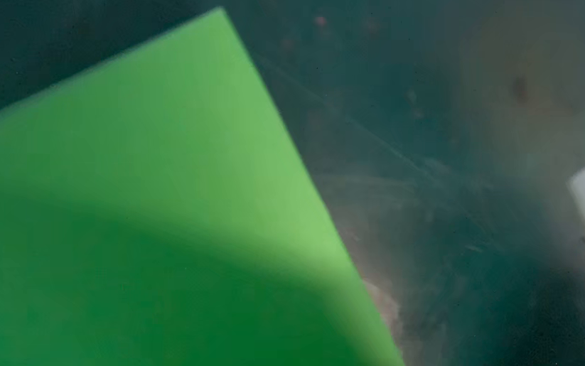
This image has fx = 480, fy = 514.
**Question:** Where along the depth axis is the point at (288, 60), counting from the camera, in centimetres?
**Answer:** About 9.7 cm from the camera.

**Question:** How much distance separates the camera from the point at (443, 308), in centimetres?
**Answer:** Depth: 11.9 cm.

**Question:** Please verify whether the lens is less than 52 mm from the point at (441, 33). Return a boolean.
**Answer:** false

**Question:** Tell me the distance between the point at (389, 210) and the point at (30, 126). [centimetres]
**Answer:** approx 6.7 cm

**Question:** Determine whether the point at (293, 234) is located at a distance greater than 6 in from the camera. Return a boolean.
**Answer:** false

